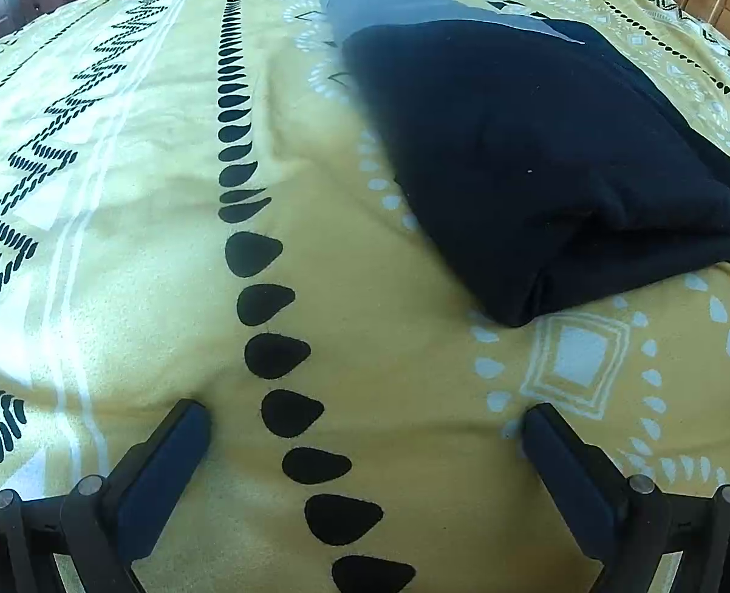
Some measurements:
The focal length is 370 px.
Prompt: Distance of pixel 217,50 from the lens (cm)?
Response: 24.9 cm.

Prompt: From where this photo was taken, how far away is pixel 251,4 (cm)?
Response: 33.8 cm.

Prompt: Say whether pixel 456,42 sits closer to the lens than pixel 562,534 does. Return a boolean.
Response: False

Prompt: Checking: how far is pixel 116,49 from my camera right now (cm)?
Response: 27.4 cm.

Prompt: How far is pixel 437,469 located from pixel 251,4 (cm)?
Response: 48.9 cm.

